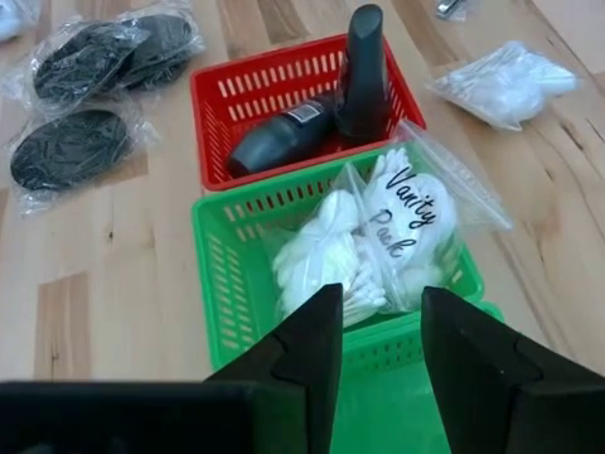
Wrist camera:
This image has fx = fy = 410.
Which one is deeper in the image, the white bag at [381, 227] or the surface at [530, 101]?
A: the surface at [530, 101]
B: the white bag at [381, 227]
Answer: A
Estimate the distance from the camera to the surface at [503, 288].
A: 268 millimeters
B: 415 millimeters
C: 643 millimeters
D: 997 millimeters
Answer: A
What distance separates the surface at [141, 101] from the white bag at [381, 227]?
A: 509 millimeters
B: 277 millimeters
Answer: B
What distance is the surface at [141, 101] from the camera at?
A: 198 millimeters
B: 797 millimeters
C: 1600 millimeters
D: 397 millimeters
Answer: D
